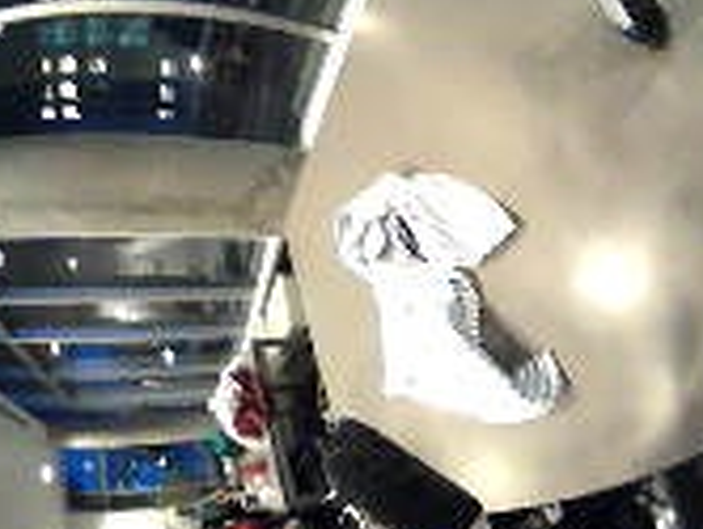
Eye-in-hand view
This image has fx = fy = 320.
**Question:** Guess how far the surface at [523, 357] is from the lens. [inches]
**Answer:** 12.6 inches.

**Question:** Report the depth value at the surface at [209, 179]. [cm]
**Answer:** 165.3 centimetres.

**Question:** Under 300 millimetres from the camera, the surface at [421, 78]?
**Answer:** No.

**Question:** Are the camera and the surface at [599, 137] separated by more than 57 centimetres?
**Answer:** No.

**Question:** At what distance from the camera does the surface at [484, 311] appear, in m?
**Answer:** 0.374 metres.

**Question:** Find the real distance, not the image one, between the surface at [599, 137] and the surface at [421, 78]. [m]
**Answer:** 0.329 metres.

